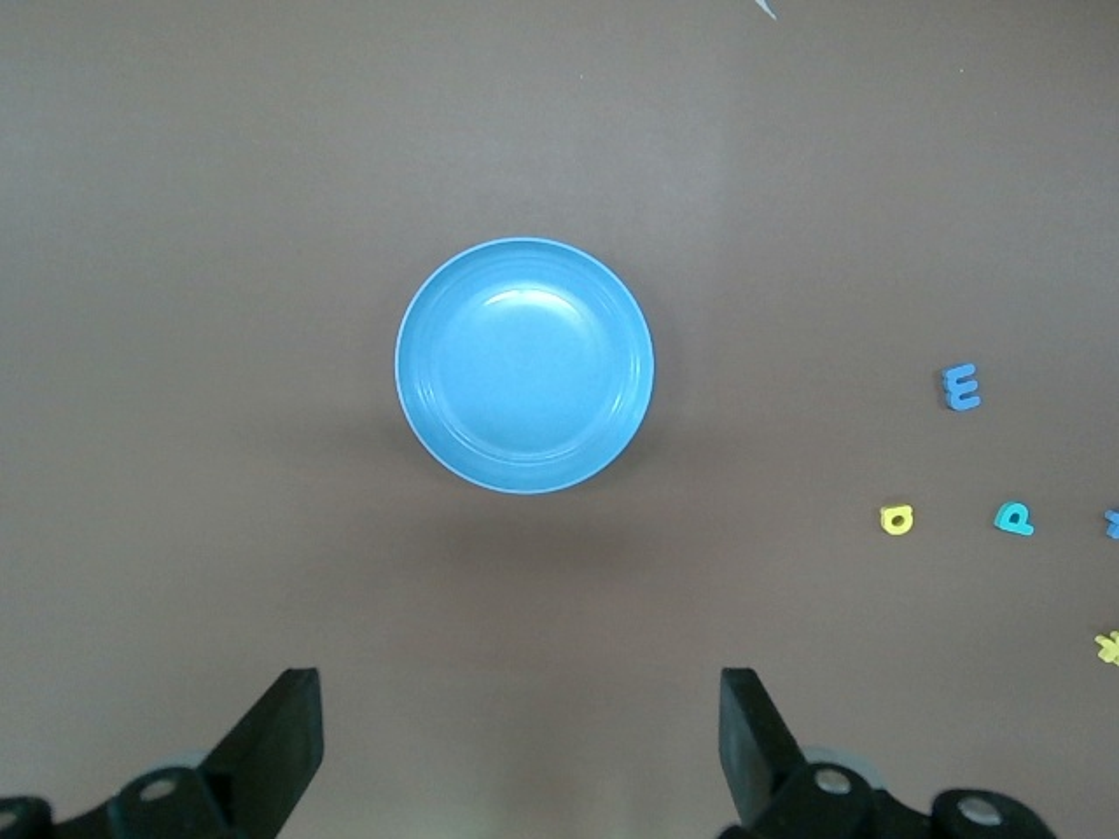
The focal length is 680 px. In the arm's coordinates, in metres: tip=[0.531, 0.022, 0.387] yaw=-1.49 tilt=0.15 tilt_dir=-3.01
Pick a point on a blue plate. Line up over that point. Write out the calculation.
Blue plate: pixel (521, 345)
Spot straight below the gripper: (548, 393)
Gap right in the image ≈ -0.020 m
Gap up in the image ≈ 0.038 m
Image right, in the arm's axes = (cos(yaw), sin(yaw)) = (cos(-1.49), sin(-1.49)) = (0.081, -0.997)
Image up, in the arm's axes = (-sin(yaw), cos(yaw)) = (0.997, 0.081)
Move = gap right · image right + gap up · image up = -0.020 · (0.081, -0.997) + 0.038 · (0.997, 0.081) = (0.036, 0.023) m
Target = tip + move = (0.531, 0.022) + (0.036, 0.023) = (0.567, 0.045) m
Distance to move = √(0.036² + 0.023²) = 0.043 m
Lined up already (within 0.02 m)? 0.043 ≥ 0.02, so no
